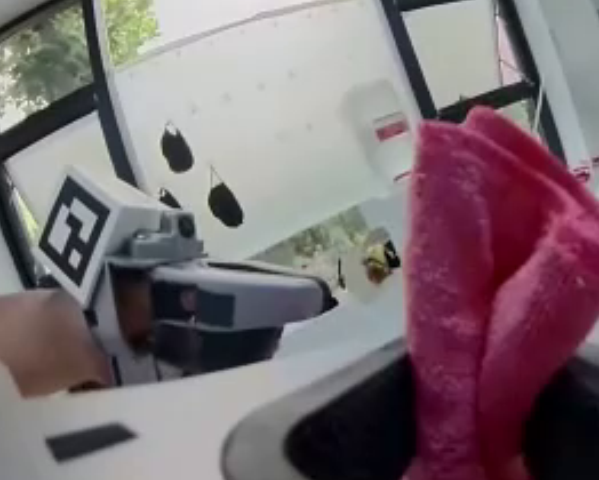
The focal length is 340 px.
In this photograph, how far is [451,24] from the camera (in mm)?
1846

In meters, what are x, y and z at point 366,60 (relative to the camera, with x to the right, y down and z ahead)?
(0.339, -1.075, 1.922)

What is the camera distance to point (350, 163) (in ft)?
6.74

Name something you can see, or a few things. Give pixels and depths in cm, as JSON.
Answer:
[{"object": "pink cloth", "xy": [492, 264], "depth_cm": 7.6}]

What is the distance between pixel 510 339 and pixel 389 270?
1.73 m

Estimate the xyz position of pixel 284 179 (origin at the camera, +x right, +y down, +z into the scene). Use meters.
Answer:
(-0.093, -0.342, 2.086)

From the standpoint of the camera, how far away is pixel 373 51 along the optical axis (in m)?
1.90

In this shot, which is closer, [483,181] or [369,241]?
[483,181]

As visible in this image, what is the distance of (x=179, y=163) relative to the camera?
81.91 inches

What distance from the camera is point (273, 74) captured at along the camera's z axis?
1.97 m

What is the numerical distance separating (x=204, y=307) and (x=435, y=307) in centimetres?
16.5

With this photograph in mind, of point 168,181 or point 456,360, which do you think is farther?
point 168,181

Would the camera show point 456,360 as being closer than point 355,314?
Yes

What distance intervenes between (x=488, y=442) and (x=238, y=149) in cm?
209.5

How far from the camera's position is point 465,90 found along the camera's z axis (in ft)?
6.35

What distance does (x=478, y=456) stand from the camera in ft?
0.27

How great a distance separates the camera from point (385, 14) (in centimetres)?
178.3

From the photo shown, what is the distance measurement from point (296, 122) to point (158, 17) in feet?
3.46
